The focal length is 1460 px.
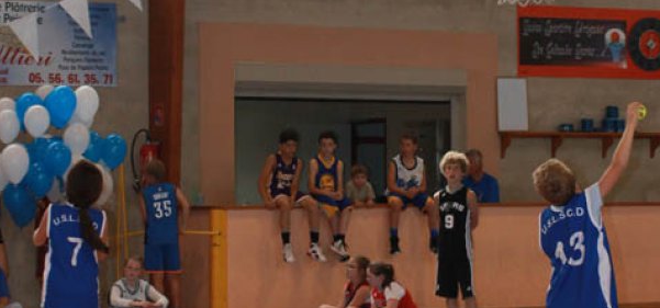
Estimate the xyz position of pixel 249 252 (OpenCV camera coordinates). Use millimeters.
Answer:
(-978, 1207, 17920)

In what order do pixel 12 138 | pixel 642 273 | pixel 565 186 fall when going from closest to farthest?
pixel 565 186 → pixel 12 138 → pixel 642 273

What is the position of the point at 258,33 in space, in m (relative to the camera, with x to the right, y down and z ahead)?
(-0.96, -1.62, 19.72)

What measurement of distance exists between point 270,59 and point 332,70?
0.90 meters

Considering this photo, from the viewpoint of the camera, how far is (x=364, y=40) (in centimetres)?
2033

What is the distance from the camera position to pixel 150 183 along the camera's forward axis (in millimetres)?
17437

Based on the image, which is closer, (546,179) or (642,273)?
(546,179)

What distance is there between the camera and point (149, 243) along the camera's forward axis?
1742 centimetres

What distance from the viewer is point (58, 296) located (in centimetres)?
942

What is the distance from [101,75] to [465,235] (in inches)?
252

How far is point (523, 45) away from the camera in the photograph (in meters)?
21.3

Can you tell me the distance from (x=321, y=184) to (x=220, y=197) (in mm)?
1924

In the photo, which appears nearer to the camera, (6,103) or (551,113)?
(6,103)

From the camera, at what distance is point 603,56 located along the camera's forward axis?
21.8 m

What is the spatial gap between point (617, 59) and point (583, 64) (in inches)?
23.5

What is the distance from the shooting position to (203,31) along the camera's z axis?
19.4 metres

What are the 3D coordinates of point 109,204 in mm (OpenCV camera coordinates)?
(-2826, 648, 18886)

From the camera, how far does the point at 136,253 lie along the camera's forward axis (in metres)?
18.9

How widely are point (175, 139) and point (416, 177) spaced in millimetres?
3095

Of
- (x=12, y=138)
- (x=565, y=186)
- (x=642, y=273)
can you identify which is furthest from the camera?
(x=642, y=273)

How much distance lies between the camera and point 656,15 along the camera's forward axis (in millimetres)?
22133

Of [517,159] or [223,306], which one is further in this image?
[517,159]

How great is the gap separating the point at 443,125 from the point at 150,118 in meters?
4.62
